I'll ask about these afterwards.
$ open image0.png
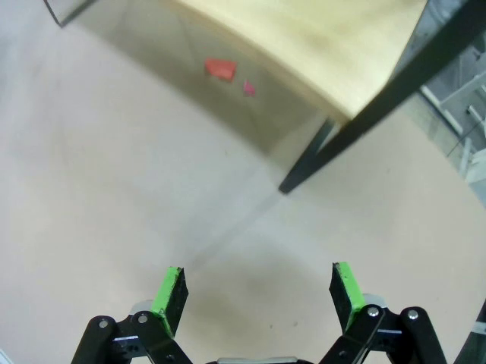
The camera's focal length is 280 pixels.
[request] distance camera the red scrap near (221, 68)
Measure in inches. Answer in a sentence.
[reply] It's 11.7 inches away.
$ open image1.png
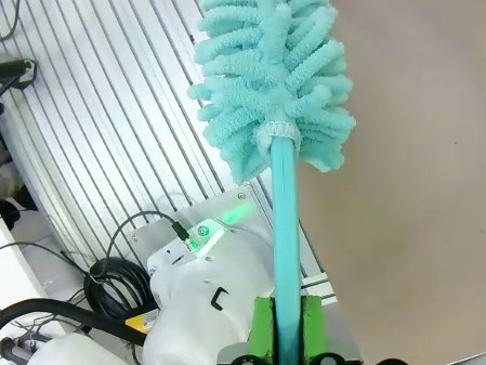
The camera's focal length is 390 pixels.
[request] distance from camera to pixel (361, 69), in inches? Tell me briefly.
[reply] 13.7 inches, roughly.
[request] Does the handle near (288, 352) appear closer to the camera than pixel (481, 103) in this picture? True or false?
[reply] True
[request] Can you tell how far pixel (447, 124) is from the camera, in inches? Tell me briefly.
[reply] About 13.3 inches.
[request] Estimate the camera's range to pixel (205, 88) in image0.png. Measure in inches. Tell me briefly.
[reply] Maybe 11.5 inches.
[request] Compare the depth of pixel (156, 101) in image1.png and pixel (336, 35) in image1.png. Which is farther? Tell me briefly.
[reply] Looks like pixel (156, 101) in image1.png.
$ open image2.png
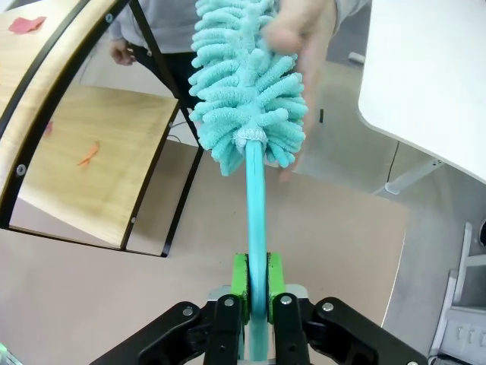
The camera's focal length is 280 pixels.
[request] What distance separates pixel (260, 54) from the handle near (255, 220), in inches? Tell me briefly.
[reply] Roughly 3.6 inches.
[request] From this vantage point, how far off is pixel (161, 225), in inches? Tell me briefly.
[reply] 18.8 inches, roughly.
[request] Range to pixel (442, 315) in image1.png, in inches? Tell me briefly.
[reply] About 15.9 inches from the camera.
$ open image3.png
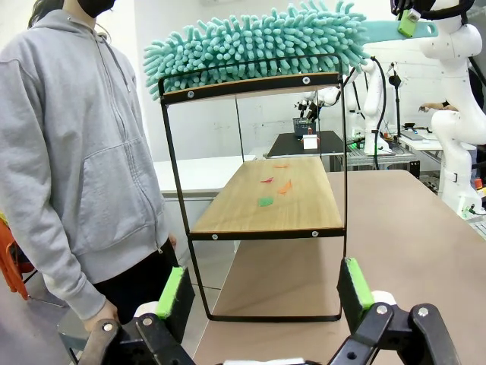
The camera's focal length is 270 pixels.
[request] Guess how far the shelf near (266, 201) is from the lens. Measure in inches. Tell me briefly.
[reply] Roughly 16.7 inches from the viewpoint.
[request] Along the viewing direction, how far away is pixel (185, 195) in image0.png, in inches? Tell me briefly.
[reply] About 10.8 inches.
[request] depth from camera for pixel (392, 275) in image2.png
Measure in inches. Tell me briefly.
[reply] Somewhere near 15.2 inches.
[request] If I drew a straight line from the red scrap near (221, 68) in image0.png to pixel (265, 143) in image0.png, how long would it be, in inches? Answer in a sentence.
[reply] They're about 4.1 inches apart.
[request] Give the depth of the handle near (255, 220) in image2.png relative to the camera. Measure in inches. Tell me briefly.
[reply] About 5.5 inches.
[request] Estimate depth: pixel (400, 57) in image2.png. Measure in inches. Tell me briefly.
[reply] Somewhere near 18.4 inches.
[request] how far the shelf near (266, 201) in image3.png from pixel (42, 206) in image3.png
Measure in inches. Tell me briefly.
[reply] Somewhere around 14.2 inches.
